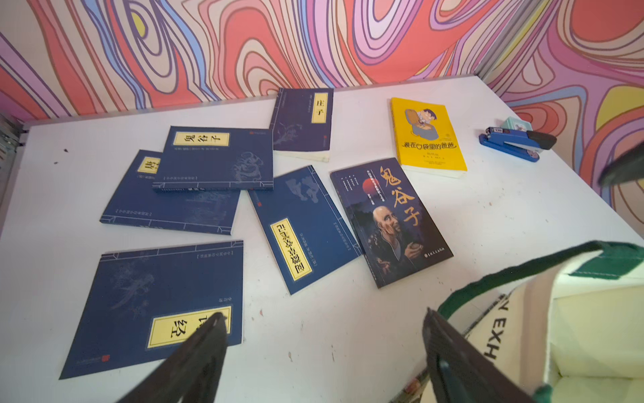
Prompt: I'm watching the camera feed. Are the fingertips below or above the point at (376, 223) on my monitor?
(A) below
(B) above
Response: A

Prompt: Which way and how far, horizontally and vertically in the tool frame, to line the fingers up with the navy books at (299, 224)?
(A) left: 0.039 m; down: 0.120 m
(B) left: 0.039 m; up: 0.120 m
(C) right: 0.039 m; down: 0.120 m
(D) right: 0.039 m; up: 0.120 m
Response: A

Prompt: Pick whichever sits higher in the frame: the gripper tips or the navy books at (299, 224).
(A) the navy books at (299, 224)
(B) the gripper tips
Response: A

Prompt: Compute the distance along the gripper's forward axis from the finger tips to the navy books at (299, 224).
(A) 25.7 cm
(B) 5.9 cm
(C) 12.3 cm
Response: A

